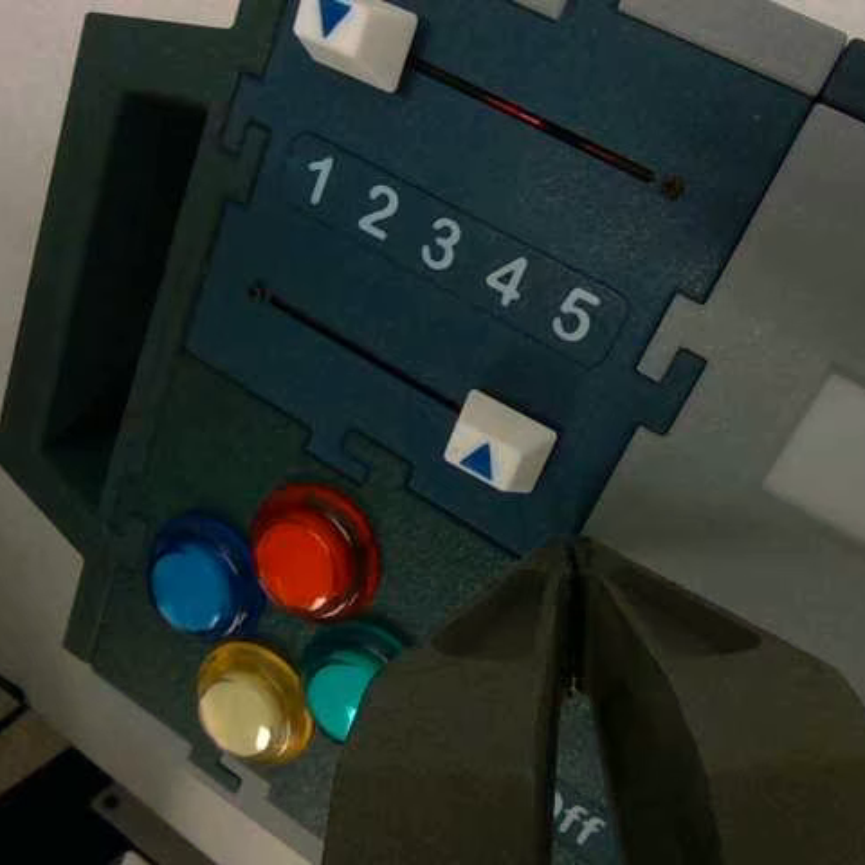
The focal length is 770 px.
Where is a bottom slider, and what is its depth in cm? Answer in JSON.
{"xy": [500, 444], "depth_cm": 13.9}
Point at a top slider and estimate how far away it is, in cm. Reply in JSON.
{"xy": [352, 38], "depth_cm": 13.0}
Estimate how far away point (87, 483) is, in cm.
19.8
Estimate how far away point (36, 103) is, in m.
0.28
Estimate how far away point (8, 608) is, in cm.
34.9
